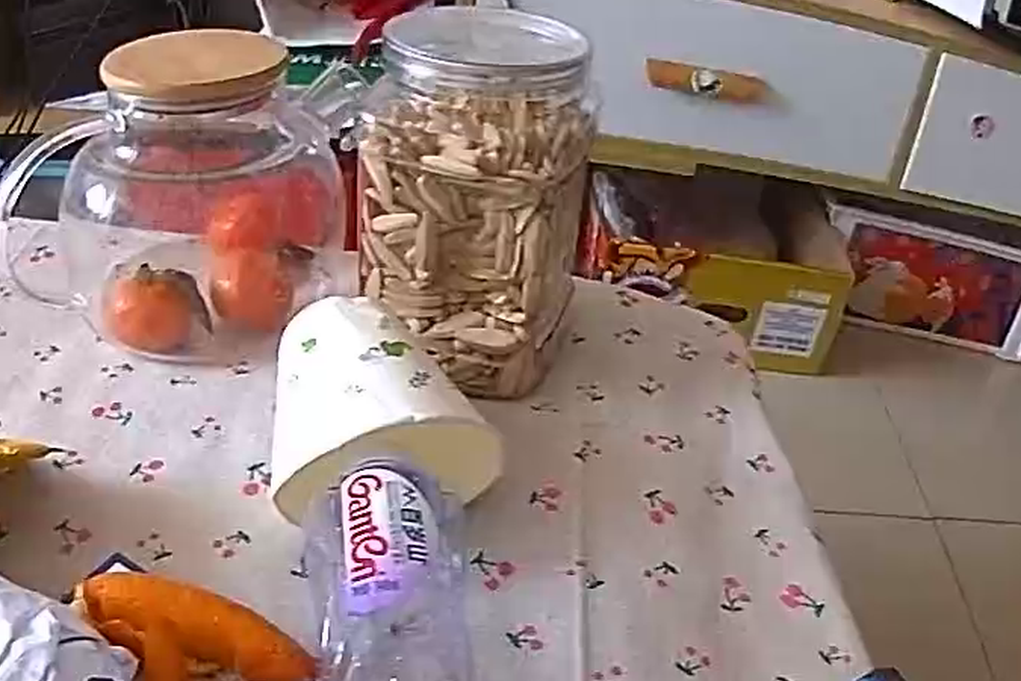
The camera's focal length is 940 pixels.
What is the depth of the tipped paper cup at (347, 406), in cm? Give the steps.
Actual size ≈ 6.8 cm
Opposite edges: (273, 414), (461, 394)
Apparent size = √((461 - 273)² + (414 - 394)²) = 189 px
Depth = focal length × actual size / apparent size = 940 × 6.8 / 189 = 33.8 cm
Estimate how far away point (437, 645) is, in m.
0.24
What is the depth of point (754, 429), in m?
0.42
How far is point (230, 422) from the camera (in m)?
0.38
